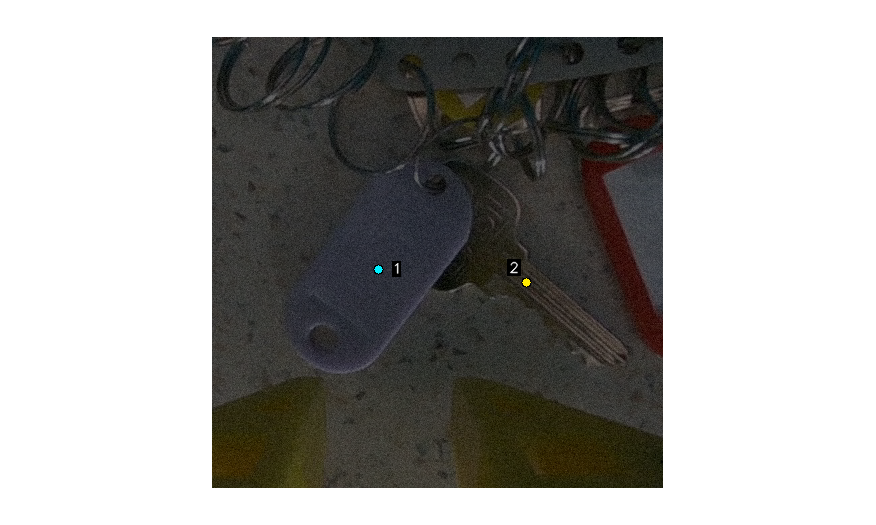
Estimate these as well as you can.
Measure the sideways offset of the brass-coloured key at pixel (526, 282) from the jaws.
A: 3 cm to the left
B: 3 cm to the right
B

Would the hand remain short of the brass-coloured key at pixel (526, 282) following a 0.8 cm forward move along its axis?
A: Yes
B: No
A

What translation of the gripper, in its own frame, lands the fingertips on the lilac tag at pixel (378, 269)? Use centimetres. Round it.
0 cm to the left, 1 cm up, 2 cm forward

